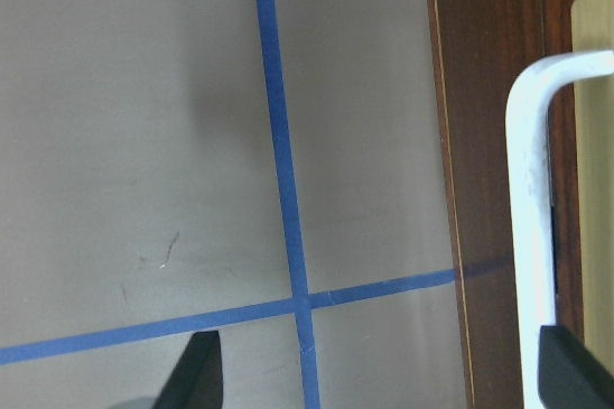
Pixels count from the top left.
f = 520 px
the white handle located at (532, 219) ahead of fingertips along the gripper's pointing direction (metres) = 0.011
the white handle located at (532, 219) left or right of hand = right
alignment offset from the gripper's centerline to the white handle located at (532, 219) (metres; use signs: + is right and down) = 0.051, -0.035
